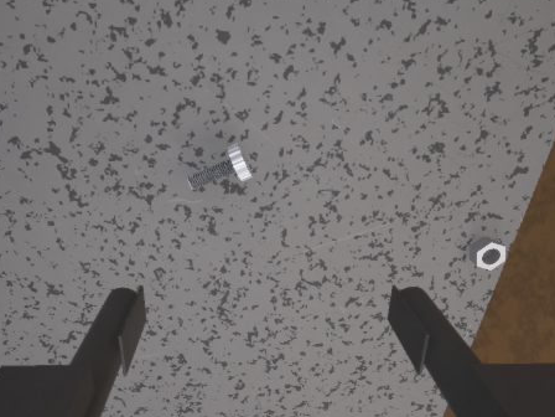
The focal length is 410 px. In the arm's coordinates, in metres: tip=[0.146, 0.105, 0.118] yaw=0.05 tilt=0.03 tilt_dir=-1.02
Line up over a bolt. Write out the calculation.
Bolt: pixel (223, 169)
Going straight down, the gripper lands at: (256, 221)
Error right in the image ≈ -0.017 m
Error up in the image ≈ 0.034 m
Image right, in the arm's axes = (cos(yaw), sin(yaw)) = (cos(0.05), sin(0.05)) = (0.999, 0.050)
Image up, in the arm's axes = (-sin(yaw), cos(yaw)) = (-0.050, 0.999)
Move = error right × image right + error up × image up = -0.017 × (0.999, 0.050) + 0.034 × (-0.050, 0.999) = (-0.019, 0.033) m
Target = tip + move = (0.146, 0.105) + (-0.019, 0.033) = (0.127, 0.138) m
Length of the move = √((-0.019)² + 0.033²) = 0.038 m
Lined up already (within 0.02 m)? 0.038 ≥ 0.02, so no
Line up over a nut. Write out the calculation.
Nut: pixel (492, 257)
Going straight down, the gripper lands at: (256, 221)
Error right in the image ≈ 0.139 m
Error up in the image ≈ -0.024 m
Image right, in the arm's axes = (cos(yaw), sin(yaw)) = (cos(0.05), sin(0.05)) = (0.999, 0.050)
Image up, in the arm's axes = (-sin(yaw), cos(yaw)) = (-0.050, 0.999)
Move = error right × image right + error up × image up = 0.139 × (0.999, 0.050) + (-0.024) × (-0.050, 0.999) = (0.140, -0.017) m
Target = tip + move = (0.146, 0.105) + (0.140, -0.017) = (0.286, 0.088) m
Length of the move = √(0.140² + (-0.017)²) = 0.141 m
Lined up already (within 0.02 m)? 0.141 ≥ 0.02, so no
